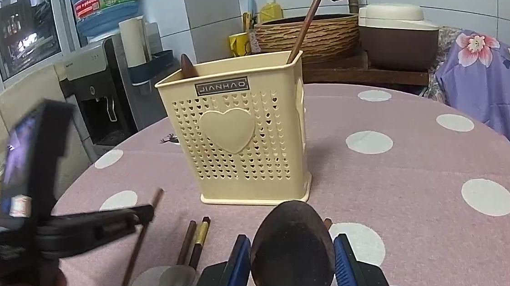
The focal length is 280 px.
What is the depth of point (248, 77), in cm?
22.8
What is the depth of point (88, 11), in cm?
66.5
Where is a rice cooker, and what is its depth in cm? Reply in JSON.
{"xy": [401, 37], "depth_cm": 62.8}
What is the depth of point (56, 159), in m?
0.128
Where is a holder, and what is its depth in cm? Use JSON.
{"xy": [241, 133], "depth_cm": 26.3}
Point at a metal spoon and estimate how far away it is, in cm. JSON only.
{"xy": [291, 255], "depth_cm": 10.6}
